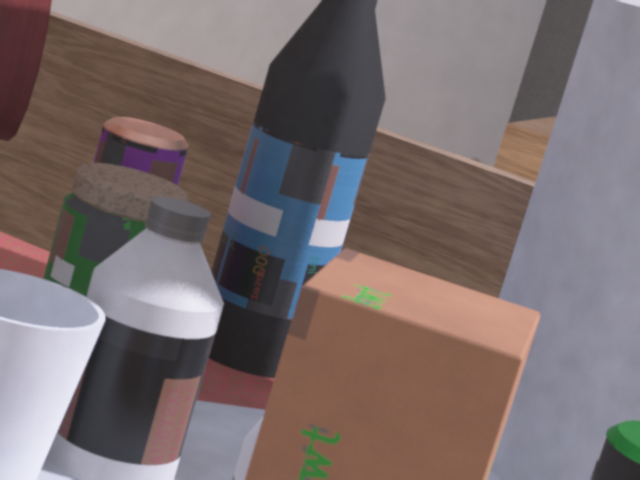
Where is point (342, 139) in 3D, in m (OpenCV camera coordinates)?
(0.014, -0.061, 1.128)

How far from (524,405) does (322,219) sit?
6.90 inches

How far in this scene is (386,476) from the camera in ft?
1.91

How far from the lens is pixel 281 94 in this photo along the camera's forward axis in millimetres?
1129

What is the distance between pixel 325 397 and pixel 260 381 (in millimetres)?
570

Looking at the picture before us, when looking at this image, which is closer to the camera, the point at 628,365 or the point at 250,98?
the point at 628,365

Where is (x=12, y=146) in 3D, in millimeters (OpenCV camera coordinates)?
(-245, -75, 1473)

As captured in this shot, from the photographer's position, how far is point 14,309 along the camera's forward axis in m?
0.89

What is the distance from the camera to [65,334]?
827 mm

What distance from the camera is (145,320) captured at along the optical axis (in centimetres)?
87.6

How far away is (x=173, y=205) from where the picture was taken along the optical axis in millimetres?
895

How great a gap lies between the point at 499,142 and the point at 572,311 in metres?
3.87

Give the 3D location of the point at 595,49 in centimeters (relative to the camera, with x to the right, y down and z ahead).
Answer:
(15.9, -11.0, 106.2)

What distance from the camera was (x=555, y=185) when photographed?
1.08 meters

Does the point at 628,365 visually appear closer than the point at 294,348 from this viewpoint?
No

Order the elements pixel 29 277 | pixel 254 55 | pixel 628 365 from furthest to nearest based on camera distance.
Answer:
pixel 254 55, pixel 628 365, pixel 29 277

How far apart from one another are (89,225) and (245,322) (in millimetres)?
163

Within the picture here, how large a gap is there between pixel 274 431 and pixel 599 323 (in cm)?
45.8

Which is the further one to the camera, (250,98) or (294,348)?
(250,98)

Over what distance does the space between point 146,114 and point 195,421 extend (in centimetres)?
45.0

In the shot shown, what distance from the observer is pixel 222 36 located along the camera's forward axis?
4.28m

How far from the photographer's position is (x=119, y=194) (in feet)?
3.34

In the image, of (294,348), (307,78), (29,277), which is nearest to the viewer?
(294,348)
